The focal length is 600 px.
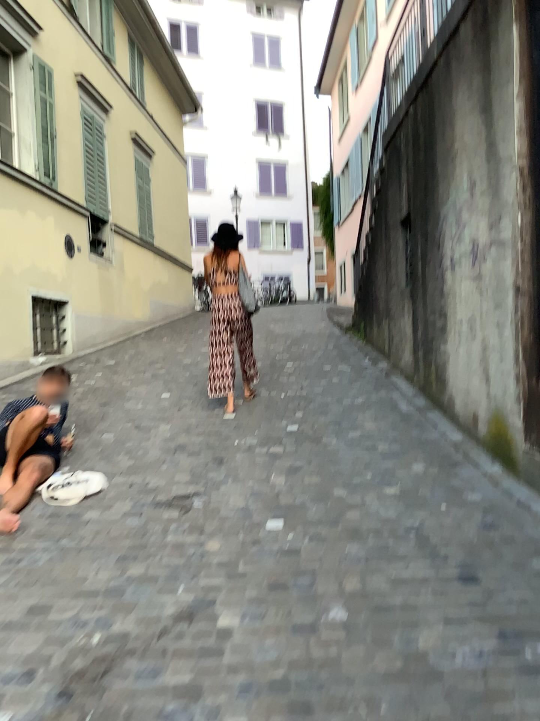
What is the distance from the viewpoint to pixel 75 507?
3291 millimetres

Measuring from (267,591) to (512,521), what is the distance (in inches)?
56.0

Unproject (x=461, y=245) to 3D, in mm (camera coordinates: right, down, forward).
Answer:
(1386, -774, 4312)

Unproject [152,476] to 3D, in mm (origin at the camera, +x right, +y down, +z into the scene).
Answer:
(-732, 771, 3746)

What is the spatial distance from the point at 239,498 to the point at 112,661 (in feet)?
4.80

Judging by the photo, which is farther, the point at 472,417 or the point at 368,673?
the point at 472,417

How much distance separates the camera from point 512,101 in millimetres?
3357

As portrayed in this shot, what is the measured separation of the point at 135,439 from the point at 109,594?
2.09 metres

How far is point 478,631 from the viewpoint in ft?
7.18

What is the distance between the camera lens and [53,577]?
8.38ft

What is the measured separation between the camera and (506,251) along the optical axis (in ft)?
11.7

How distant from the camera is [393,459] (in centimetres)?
408

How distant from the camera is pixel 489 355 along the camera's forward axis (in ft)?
12.5

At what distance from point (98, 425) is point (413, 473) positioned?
8.16 ft

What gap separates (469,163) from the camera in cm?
418

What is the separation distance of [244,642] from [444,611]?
2.60ft

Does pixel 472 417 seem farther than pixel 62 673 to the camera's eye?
Yes

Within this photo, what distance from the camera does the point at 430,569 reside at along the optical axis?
8.68 ft

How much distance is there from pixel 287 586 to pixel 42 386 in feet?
8.03

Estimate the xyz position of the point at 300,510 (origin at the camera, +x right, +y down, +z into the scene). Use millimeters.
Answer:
(176, 859, 3277)
